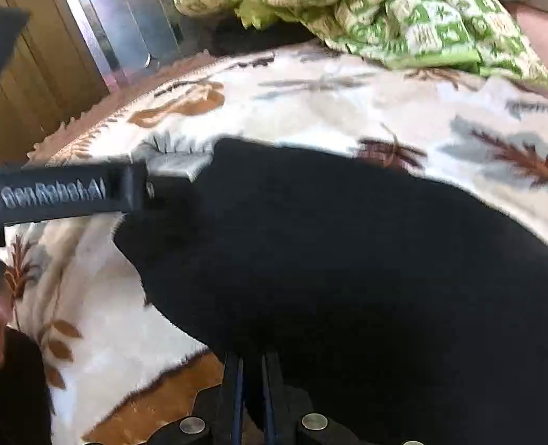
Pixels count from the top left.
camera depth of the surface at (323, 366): 4.7 in
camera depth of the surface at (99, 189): 3.9 in
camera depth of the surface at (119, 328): 6.5 in
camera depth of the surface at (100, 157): 13.7 in
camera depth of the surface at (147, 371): 5.6 in
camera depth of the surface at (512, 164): 8.8 in
